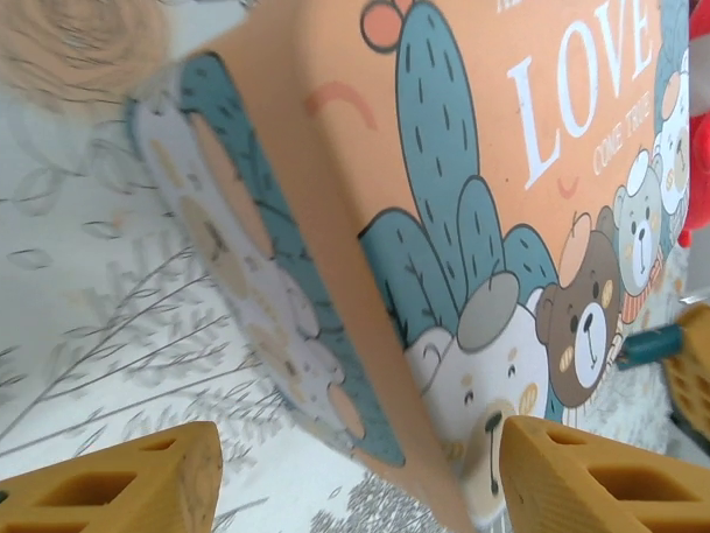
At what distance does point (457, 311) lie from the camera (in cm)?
8.2

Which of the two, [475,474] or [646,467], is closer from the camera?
[646,467]

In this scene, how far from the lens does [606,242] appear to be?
13.1 centimetres

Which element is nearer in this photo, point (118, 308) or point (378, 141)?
point (378, 141)

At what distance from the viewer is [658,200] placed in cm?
16.1

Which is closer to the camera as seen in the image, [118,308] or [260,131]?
[260,131]

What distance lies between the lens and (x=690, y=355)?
0.198 metres

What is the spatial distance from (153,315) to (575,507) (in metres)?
0.101

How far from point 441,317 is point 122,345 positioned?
81 millimetres

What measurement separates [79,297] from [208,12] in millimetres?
79

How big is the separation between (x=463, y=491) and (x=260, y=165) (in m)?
0.074

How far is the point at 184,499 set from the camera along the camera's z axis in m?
0.076

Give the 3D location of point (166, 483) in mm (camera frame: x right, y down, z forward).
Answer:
(-29, 33, 69)

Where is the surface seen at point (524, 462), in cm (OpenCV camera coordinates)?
(3.0, 3.5, 8.1)

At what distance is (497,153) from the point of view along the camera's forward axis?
0.085 m

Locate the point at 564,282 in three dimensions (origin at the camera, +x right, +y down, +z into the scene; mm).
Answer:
(52, 4, 113)

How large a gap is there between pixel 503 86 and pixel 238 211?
5.5cm

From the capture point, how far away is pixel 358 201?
0.208 ft

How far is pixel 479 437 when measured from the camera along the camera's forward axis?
0.093m

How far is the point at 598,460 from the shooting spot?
0.071m

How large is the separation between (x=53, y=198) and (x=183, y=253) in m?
0.032
